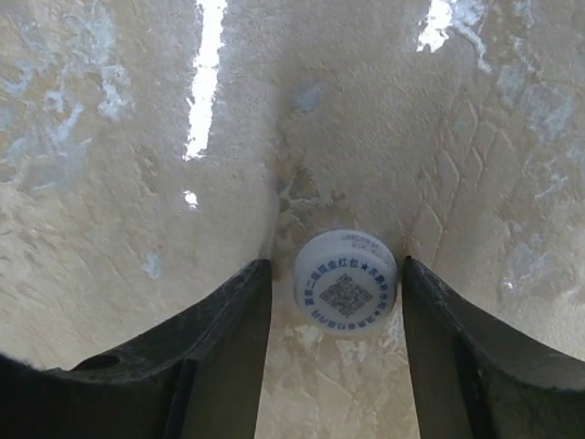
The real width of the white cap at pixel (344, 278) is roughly 3.0 cm.
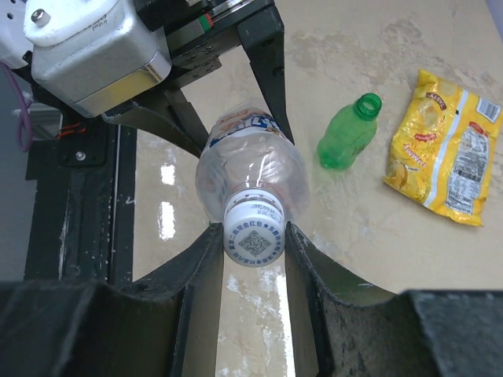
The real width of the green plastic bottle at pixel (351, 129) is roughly 5.7 cm.
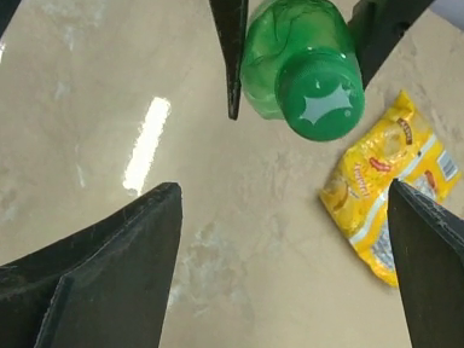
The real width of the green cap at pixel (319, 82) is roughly 3.1 cm.
